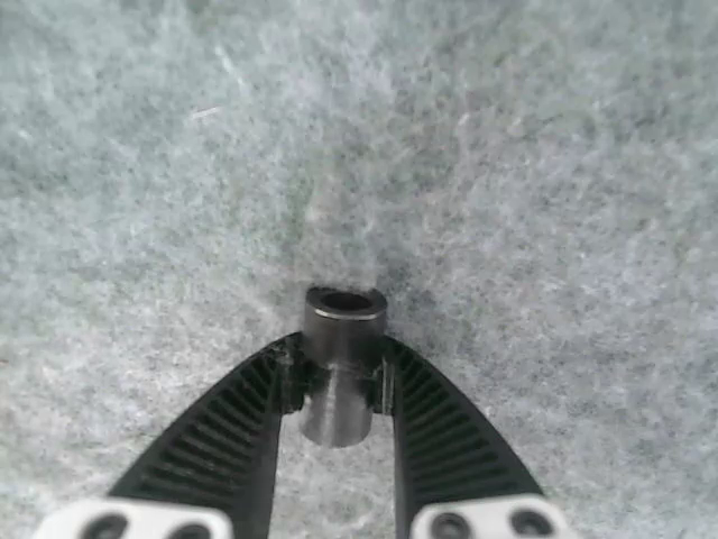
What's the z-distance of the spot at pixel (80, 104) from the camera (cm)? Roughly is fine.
Around 11 cm.
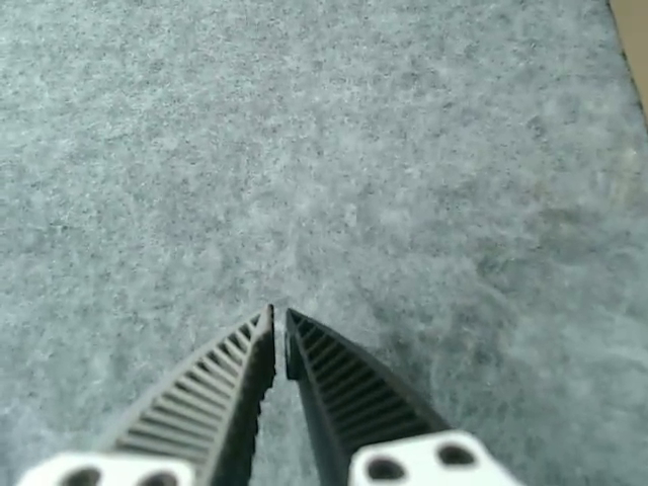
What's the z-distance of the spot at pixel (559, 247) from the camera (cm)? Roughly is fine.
Around 18 cm.
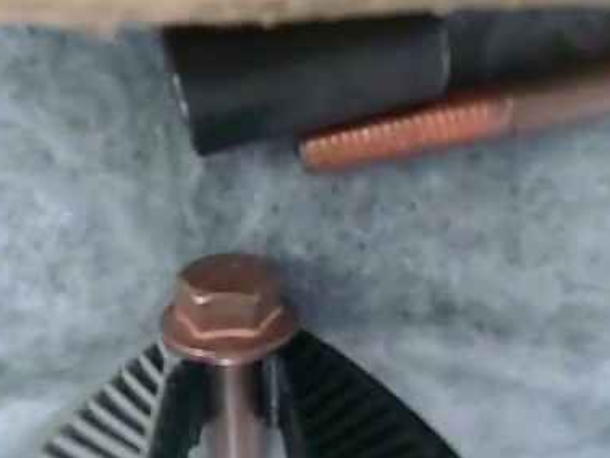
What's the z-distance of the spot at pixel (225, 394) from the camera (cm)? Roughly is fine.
Around 11 cm.
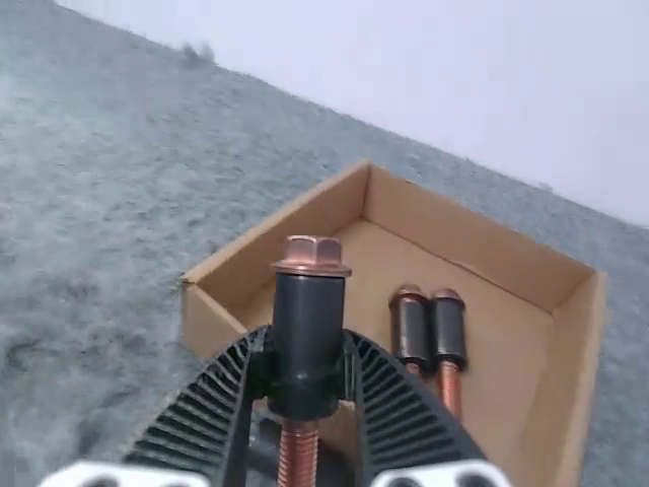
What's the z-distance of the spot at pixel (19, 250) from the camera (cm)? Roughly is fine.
Around 23 cm.
